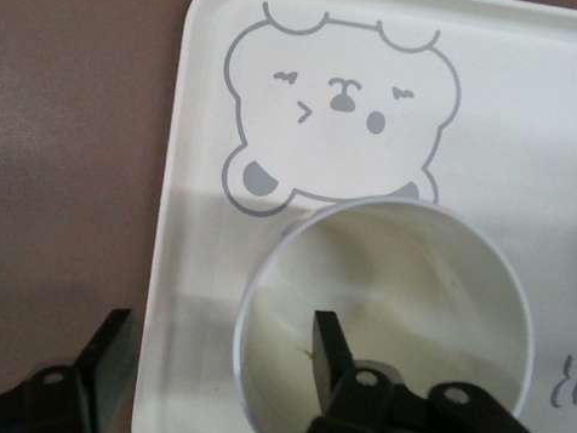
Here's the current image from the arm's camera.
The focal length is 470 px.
If you covered the half of the photo that doesn't show the cup, which half would stay visible, right or left?
right

Measuring the gap starting at the cup and ending at the gripper, which direction would the ruler point, from the camera's view, right or left?
left

